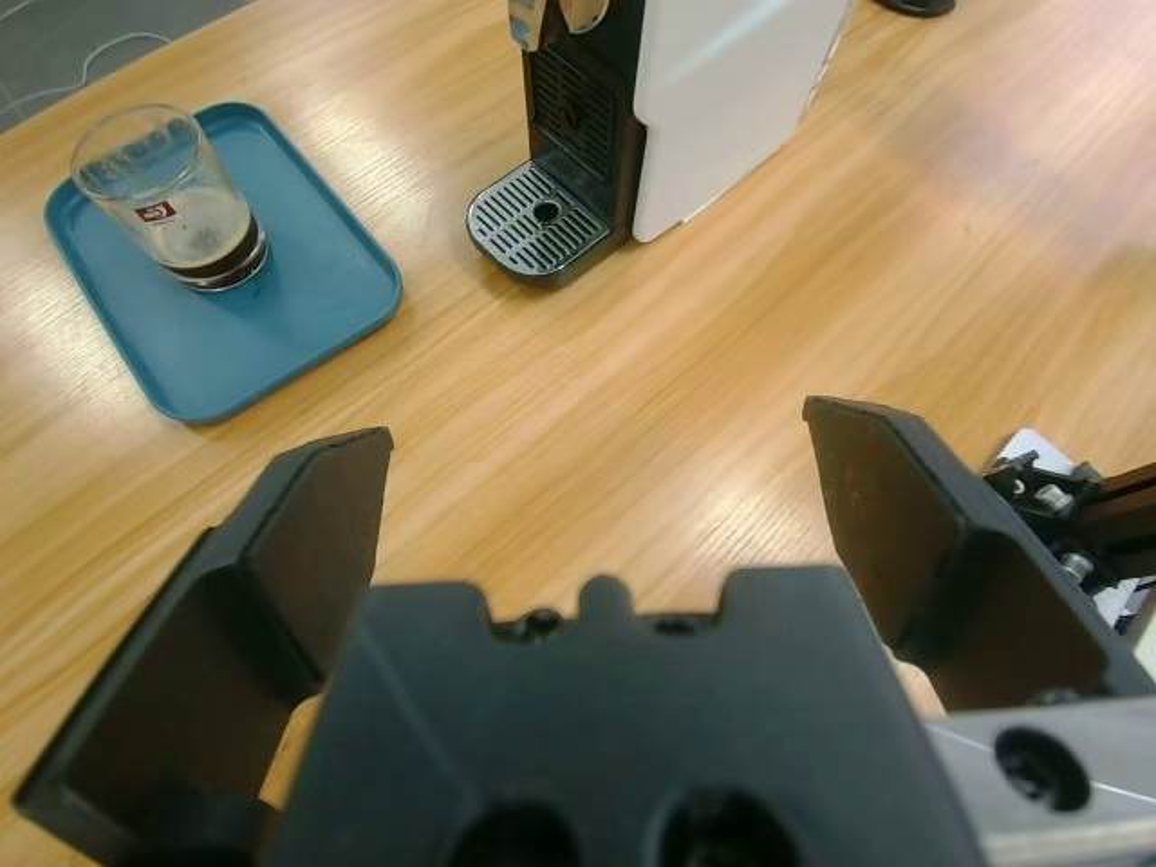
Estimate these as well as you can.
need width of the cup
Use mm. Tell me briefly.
The width of the cup is 70 mm.

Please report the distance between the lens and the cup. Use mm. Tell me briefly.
The cup is at a depth of 302 mm.

